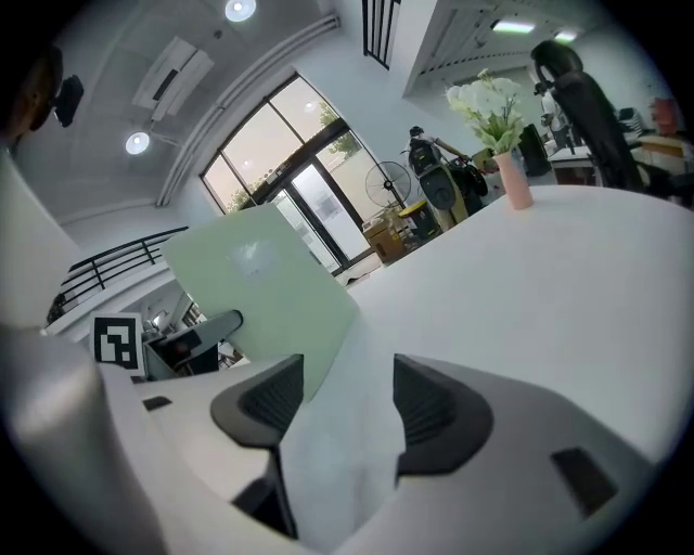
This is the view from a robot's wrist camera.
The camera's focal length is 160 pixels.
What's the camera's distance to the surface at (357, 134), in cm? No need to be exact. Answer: 252 cm
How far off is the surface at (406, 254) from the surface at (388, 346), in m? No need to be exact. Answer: 2.50 m
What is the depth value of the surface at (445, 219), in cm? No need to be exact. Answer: 175 cm
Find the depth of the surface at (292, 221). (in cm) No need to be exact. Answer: 346 cm
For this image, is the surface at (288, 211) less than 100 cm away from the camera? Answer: no
